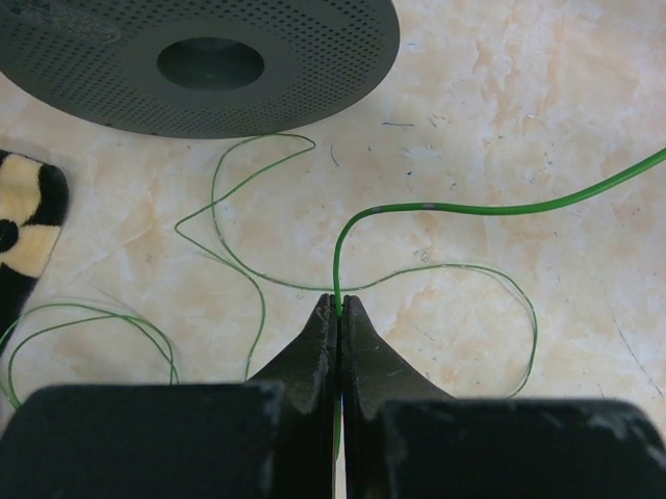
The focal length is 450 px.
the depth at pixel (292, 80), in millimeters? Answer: It's about 261mm away.
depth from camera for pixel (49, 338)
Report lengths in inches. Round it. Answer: Roughly 13in from the viewpoint.
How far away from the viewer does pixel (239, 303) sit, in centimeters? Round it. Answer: Estimated at 33cm.
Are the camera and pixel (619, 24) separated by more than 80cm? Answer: nope
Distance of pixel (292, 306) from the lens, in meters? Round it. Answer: 0.33m or so.
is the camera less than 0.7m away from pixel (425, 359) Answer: yep
